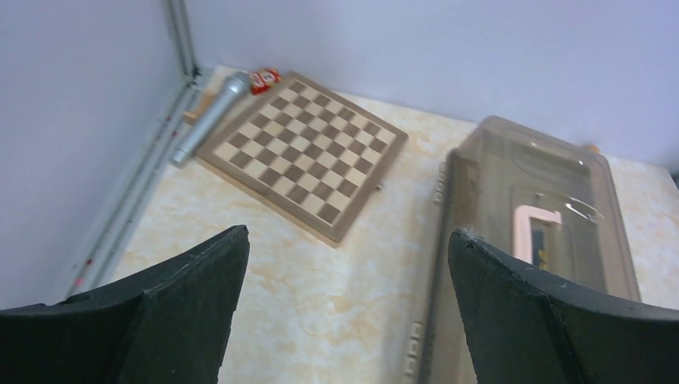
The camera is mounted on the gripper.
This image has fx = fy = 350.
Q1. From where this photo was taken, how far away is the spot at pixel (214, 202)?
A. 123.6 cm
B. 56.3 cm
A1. B. 56.3 cm

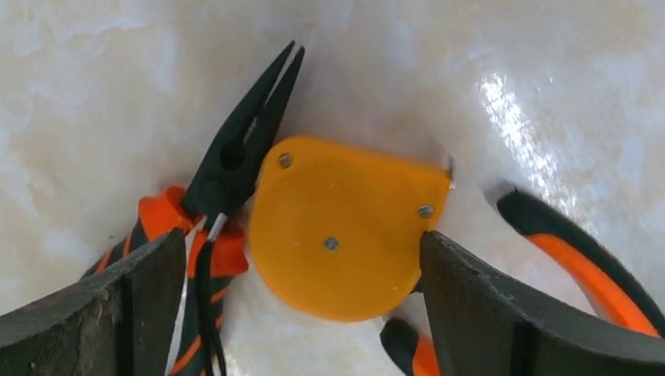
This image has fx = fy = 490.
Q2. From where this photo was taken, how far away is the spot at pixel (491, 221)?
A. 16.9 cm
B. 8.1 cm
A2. A. 16.9 cm

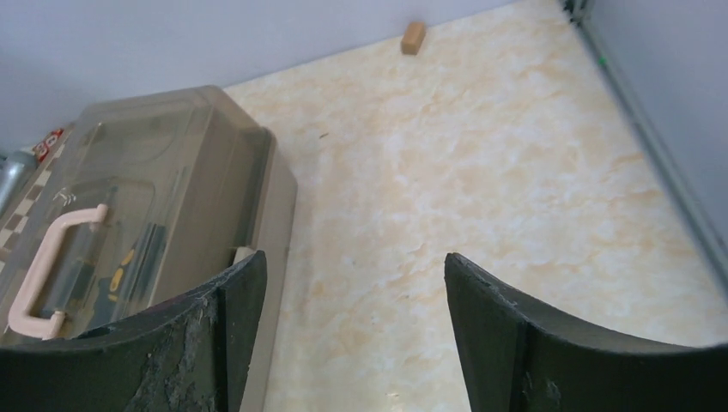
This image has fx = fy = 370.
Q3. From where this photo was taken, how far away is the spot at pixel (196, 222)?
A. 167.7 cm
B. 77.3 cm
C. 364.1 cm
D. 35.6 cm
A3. D. 35.6 cm

